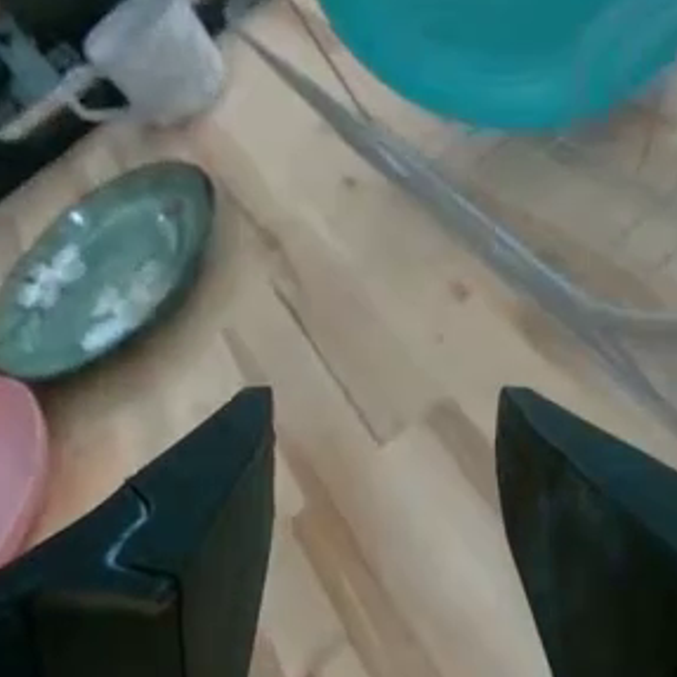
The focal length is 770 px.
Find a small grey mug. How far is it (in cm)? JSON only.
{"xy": [152, 43], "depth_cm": 65.7}
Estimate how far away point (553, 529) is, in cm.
8.6
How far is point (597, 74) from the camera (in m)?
0.410
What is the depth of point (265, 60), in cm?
71.8
